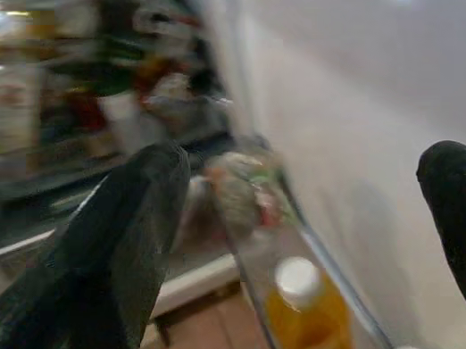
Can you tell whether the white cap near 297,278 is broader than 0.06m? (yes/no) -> No
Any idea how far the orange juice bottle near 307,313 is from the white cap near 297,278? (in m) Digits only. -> 0.033
